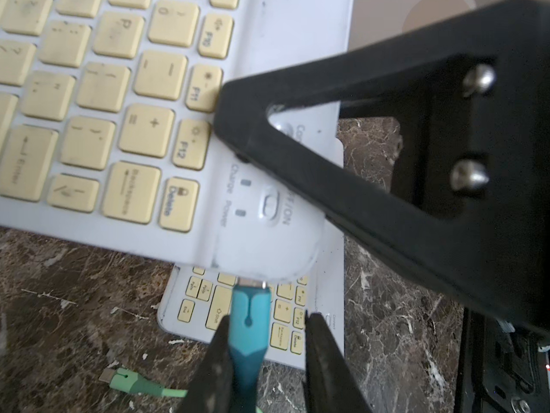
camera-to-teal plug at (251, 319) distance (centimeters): 7
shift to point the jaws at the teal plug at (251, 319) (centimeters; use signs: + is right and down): -1, -2
